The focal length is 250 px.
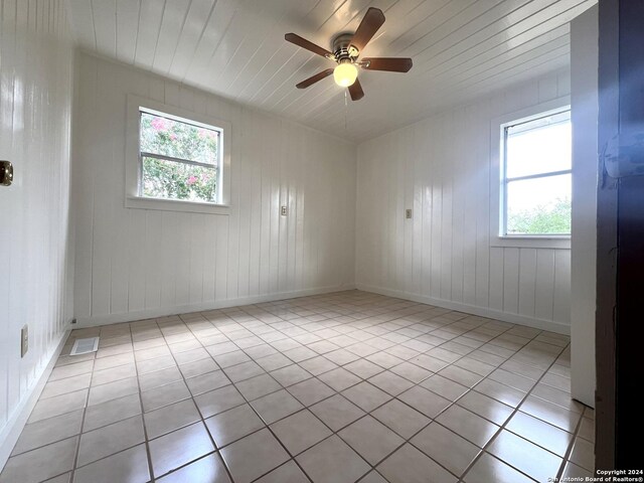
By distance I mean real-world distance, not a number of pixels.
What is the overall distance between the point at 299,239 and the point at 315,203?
2.34 feet

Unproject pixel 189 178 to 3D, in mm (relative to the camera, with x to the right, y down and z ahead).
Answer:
(-1679, -798, 3193)

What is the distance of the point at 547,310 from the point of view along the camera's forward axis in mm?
2729

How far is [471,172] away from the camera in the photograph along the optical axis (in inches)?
131

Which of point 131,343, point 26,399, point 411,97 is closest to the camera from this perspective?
point 26,399

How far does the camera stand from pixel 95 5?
6.62 ft

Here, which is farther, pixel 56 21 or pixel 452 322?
pixel 452 322

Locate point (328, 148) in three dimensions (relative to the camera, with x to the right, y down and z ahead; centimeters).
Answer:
(12, -169, 456)

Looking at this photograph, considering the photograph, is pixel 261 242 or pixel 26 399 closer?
pixel 26 399

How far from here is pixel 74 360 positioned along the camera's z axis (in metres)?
1.91

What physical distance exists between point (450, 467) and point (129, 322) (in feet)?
10.3

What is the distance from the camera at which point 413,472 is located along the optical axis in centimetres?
102

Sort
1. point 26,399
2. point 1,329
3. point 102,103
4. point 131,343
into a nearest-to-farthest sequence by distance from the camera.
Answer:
1. point 1,329
2. point 26,399
3. point 131,343
4. point 102,103

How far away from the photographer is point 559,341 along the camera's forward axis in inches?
95.5

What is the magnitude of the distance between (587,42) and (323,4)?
176 centimetres

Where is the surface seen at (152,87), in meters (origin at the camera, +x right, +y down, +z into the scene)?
(-1.96, -1.79, 2.91)

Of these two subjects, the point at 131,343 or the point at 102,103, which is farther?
the point at 102,103

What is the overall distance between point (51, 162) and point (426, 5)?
296cm

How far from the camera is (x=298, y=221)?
4195mm

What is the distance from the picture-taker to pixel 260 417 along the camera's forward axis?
1333mm

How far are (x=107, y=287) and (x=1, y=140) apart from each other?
2107 mm

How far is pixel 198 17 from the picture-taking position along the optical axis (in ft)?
6.92

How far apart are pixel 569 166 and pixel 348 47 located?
8.40ft
